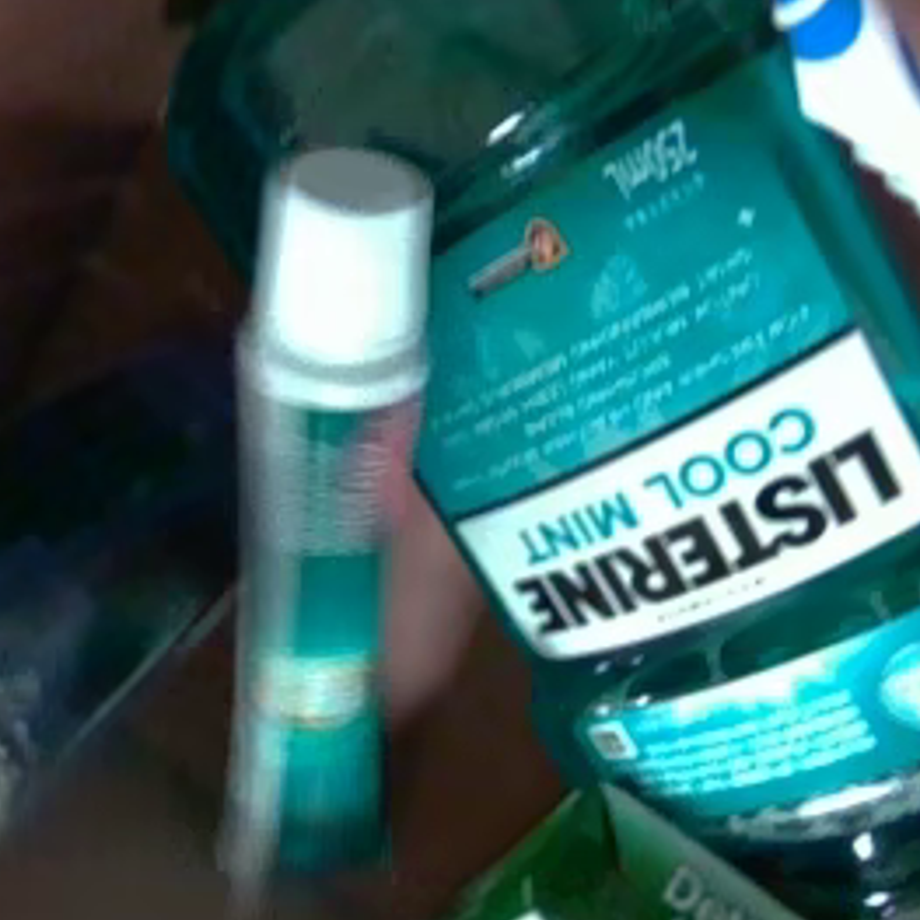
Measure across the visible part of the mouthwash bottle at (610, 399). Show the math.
Real span ≈ 6.4 cm
Endpoints: (439, 511), (873, 229)
Apparent span = √((873 − 439)² + (511 − 229)²) = 518 px
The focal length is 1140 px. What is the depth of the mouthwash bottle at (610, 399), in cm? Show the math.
Distance = focal length × real span / apparent span = 1140 × 6.4 / 518 = 14.1 cm
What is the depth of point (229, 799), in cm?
23.7
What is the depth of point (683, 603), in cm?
14.6
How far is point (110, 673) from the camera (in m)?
0.141
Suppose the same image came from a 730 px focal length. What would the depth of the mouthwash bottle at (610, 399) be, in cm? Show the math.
Distance = focal length × real span / apparent span = 730 × 6.4 / 518 = 9.0 cm
